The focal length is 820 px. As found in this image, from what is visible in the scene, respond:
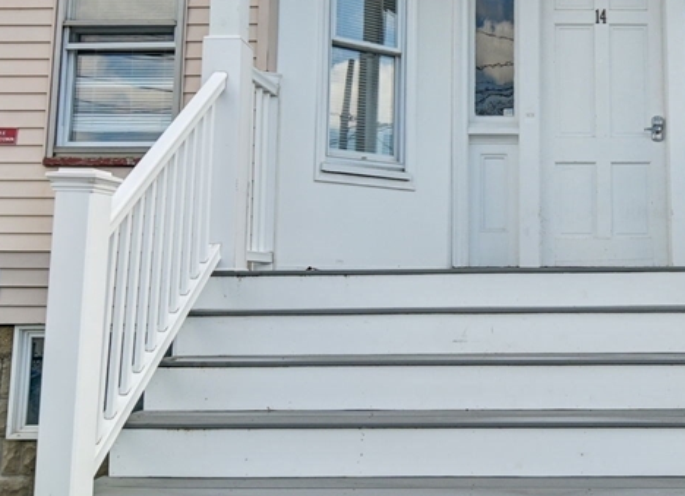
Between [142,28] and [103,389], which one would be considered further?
[142,28]

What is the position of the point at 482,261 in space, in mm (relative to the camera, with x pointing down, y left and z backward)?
(74, -810, -4657)

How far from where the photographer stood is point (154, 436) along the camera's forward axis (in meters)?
2.78

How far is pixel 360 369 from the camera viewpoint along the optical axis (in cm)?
289

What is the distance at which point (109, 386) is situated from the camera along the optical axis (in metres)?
2.70

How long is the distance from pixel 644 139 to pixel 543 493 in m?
2.82

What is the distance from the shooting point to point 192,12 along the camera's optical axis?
4.72 metres

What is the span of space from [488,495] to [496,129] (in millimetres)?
2719

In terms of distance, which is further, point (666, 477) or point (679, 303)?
point (679, 303)

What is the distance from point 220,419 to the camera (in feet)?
9.11

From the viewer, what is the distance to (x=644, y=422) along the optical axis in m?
2.49

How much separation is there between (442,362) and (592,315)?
0.59 meters

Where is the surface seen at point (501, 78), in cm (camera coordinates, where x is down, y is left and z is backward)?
(-100, -94, -471)

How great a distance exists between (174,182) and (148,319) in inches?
20.1

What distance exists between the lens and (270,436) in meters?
2.72

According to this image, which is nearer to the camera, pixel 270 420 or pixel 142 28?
pixel 270 420

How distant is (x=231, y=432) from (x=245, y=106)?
60.3 inches

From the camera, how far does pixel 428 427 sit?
2.64m

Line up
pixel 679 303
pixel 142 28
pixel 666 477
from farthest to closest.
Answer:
pixel 142 28 > pixel 679 303 > pixel 666 477

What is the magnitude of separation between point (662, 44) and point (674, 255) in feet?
4.07

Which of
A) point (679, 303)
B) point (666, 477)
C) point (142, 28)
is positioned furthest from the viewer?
point (142, 28)

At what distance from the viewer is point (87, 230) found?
2489 mm

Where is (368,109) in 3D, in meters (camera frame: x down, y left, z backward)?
(-0.77, -0.15, -4.52)
